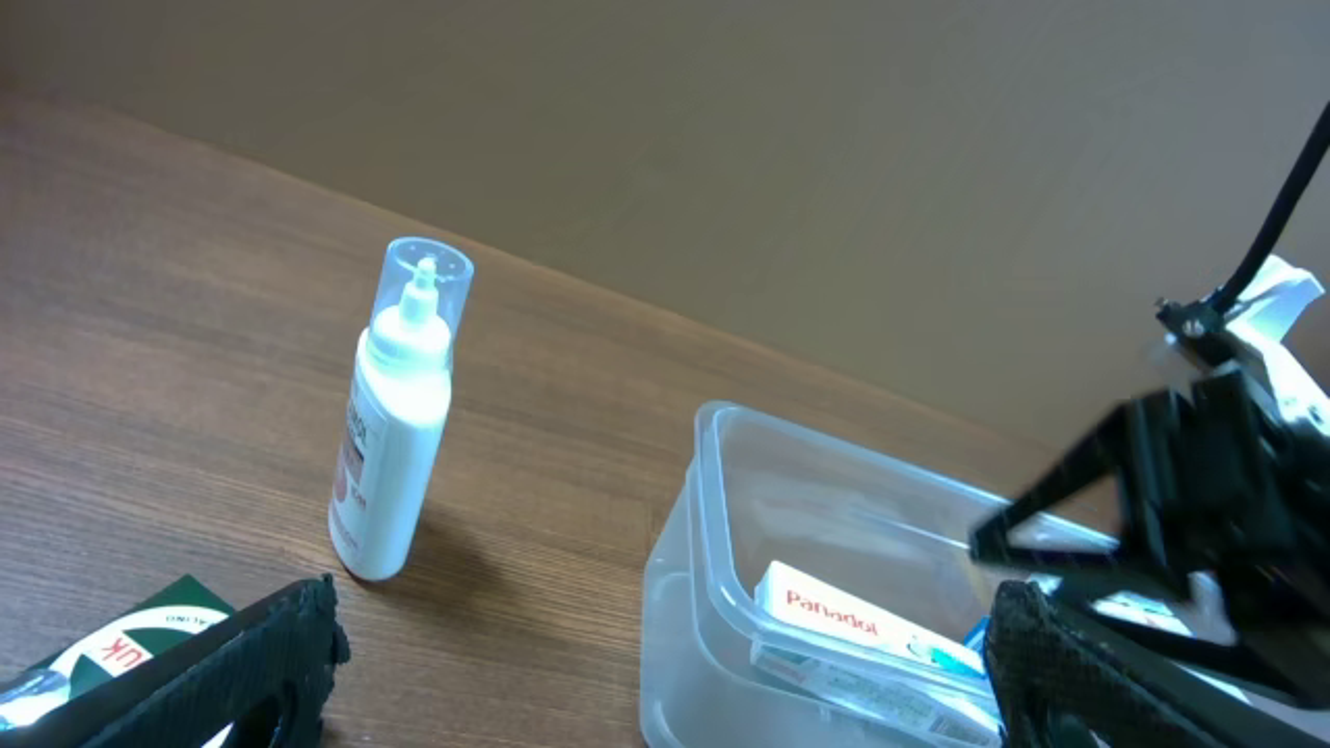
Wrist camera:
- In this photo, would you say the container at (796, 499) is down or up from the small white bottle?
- down
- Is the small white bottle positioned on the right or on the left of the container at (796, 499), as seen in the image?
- left
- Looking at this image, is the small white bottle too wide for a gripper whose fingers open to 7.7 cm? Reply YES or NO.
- NO
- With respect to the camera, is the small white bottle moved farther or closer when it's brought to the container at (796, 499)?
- farther
